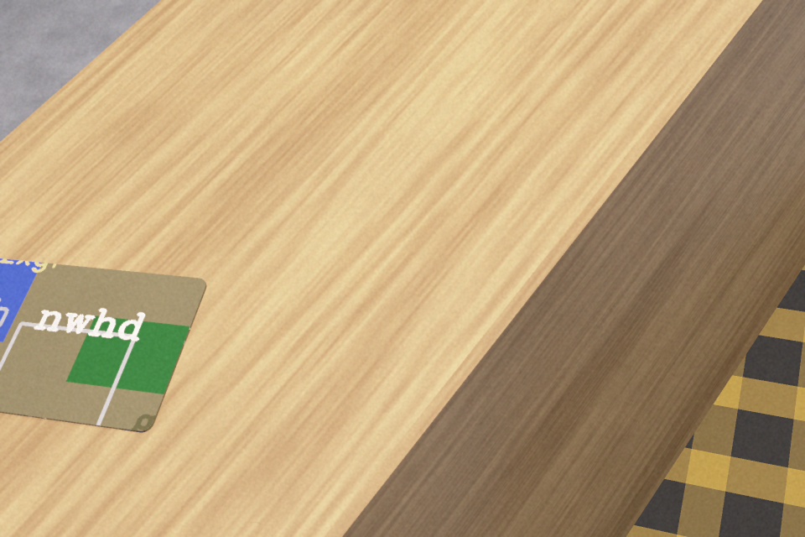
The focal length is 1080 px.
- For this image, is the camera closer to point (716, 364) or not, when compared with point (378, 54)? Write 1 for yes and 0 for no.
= 0
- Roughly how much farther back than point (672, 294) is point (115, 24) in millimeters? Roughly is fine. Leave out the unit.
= 1590
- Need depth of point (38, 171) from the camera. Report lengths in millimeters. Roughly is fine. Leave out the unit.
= 381
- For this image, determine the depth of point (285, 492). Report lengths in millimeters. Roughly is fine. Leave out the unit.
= 293
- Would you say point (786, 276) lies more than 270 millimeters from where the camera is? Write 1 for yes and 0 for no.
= 1
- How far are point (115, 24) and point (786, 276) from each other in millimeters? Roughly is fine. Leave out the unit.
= 1665
